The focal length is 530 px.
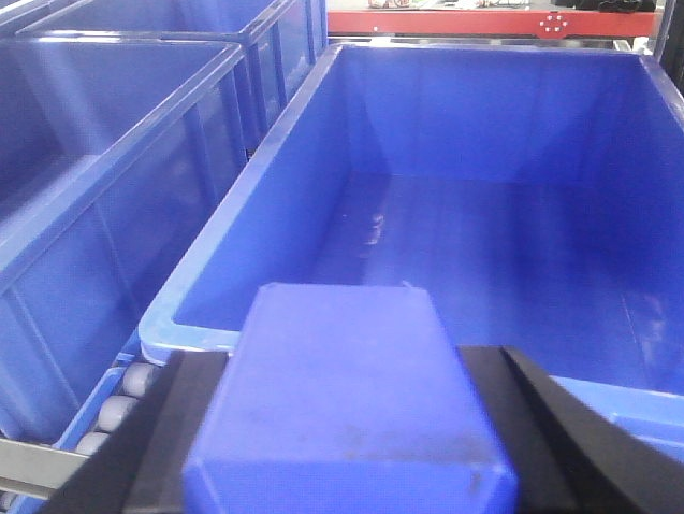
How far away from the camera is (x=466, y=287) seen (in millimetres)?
535

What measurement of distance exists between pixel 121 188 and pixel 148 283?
0.346ft

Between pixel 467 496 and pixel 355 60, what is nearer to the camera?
pixel 467 496

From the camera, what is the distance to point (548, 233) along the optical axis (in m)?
0.596

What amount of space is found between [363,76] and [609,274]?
0.351m

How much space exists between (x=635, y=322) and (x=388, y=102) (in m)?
0.362

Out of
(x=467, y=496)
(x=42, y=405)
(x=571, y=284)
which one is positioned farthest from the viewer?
(x=571, y=284)

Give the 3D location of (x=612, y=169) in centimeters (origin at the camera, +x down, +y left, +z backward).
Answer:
(-9.8, -30.0, -59.2)

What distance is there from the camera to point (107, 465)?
0.077 metres

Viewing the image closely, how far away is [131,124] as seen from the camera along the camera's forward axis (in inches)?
29.52

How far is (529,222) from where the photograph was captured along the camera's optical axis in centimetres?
61.3

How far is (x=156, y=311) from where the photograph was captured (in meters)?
0.297

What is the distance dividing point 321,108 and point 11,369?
358mm

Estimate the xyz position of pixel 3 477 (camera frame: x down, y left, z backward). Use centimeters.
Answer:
(17.5, 26.8, -42.9)

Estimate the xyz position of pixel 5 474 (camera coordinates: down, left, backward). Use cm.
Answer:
(17.1, 26.4, -42.7)

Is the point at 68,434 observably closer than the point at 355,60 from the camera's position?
Yes

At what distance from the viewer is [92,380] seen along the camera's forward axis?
0.459 m

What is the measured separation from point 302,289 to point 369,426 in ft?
0.159

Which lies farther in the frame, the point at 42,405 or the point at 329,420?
the point at 42,405

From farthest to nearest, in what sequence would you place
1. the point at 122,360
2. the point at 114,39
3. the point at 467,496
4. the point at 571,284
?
the point at 114,39, the point at 571,284, the point at 122,360, the point at 467,496

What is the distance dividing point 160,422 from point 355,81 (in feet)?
1.975

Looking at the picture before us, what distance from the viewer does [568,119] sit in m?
0.614

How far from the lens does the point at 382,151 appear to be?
686 millimetres
